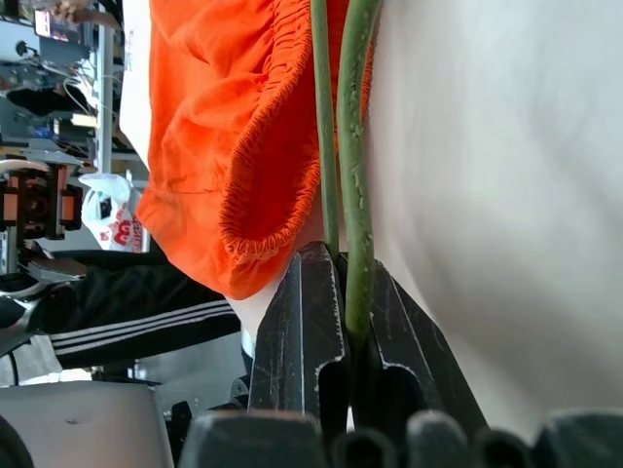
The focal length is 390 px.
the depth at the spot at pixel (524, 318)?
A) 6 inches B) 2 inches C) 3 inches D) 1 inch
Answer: C) 3 inches
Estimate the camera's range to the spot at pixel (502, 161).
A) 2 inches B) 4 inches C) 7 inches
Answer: B) 4 inches
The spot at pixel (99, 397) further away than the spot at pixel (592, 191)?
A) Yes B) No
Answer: A) Yes
